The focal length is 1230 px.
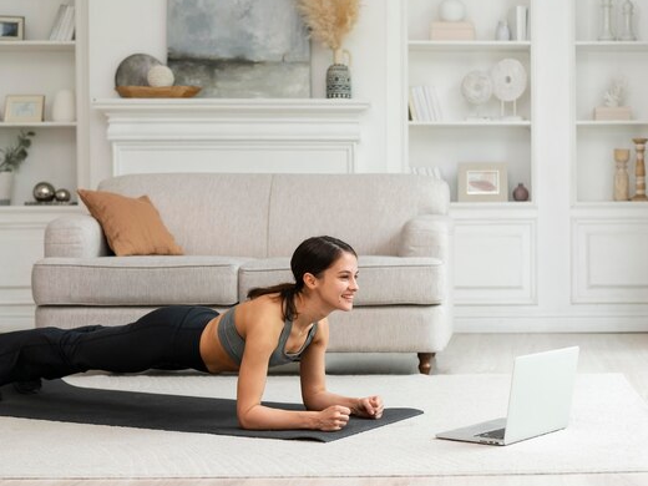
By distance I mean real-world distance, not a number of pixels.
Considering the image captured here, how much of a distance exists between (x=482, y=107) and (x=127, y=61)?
1.91 m

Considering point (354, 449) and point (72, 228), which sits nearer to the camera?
point (354, 449)

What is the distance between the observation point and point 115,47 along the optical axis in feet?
20.9

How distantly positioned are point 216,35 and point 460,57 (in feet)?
4.39

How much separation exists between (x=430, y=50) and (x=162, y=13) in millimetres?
1445

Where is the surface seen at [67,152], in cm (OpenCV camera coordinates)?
(-141, -50, 676)

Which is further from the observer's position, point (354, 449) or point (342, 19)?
point (342, 19)

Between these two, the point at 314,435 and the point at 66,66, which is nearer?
the point at 314,435

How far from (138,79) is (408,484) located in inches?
161

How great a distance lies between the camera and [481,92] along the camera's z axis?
6.56 metres

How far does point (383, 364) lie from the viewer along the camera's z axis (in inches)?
195

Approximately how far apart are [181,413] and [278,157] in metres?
2.93

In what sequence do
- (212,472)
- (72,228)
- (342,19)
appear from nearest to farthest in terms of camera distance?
(212,472) → (72,228) → (342,19)

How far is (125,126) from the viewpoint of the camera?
6.28 m

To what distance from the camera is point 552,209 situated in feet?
21.0

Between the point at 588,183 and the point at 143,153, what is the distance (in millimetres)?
2377

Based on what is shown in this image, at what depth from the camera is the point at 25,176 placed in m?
6.77

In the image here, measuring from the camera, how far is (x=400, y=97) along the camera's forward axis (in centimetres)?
643

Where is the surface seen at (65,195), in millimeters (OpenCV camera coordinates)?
(-1374, -255, 6522)

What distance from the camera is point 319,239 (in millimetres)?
3149

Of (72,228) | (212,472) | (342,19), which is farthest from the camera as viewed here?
(342,19)

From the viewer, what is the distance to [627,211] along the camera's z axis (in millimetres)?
6375

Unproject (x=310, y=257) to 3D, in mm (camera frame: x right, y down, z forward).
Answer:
(-33, 36, 3109)
